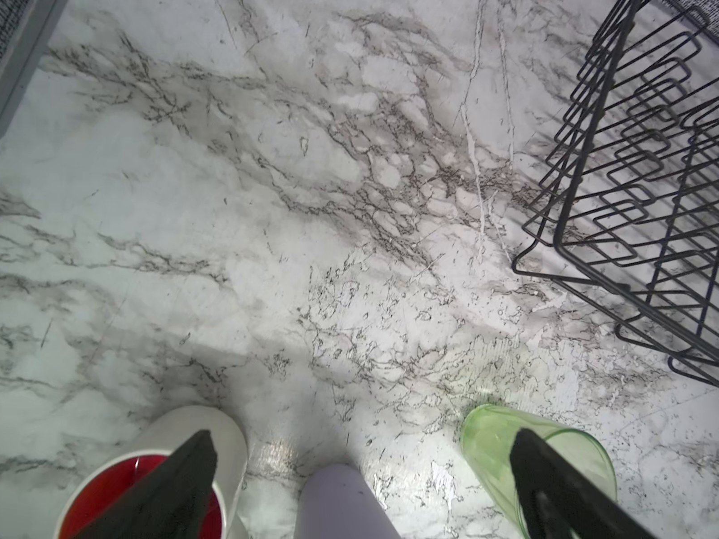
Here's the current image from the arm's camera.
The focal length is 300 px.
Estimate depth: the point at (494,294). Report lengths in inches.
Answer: Estimated at 12.1 in.
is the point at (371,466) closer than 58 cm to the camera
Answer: yes
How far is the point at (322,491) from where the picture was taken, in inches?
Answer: The camera is 8.7 in from the point at (322,491).
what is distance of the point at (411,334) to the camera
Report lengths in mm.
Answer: 286 mm, roughly.
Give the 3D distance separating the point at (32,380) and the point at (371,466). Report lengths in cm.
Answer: It's about 27.1 cm.
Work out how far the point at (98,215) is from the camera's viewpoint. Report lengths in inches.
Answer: About 9.4 in from the camera.
